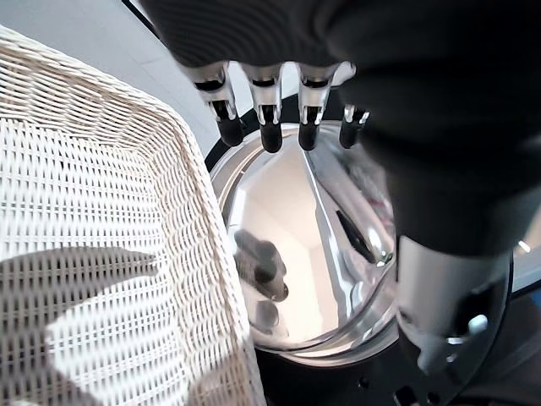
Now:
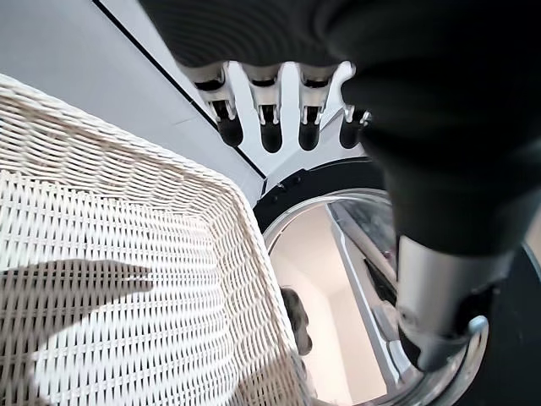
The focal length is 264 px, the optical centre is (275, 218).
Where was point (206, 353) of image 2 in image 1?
[142, 291]
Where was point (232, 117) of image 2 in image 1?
on the gripper
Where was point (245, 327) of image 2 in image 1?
[188, 267]
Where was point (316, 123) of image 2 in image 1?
on the gripper
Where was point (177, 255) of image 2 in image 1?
[106, 189]
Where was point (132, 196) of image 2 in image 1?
[41, 118]
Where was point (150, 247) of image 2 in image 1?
[69, 178]
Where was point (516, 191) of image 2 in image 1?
on the gripper
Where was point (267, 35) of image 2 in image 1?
on the gripper
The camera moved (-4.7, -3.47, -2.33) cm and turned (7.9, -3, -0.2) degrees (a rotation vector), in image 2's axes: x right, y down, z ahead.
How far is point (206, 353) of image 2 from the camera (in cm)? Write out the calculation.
In image 1: (142, 291)
Lens distortion: small
With the camera's turn undone = (142, 291) rotated by (-7.9, 3, 0.2) degrees = (153, 329)
Disparity in x = 153 − 206 = -53 px
Pixels from centre = 153 − 275 = -122 px
Depth = (focal length × move right − pixels from centre × move ahead) / disparity = (264 × (-4.7) − (-122) × (-2.33)) / (-53) = (-1240.8 − 284.26) / (-53) = -1525.06 / (-53) = 28.8 cm
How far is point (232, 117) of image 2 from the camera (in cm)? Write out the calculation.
In image 1: it moves with the camera, so can't triangulate
Depth by eye ≈ 15.3 cm
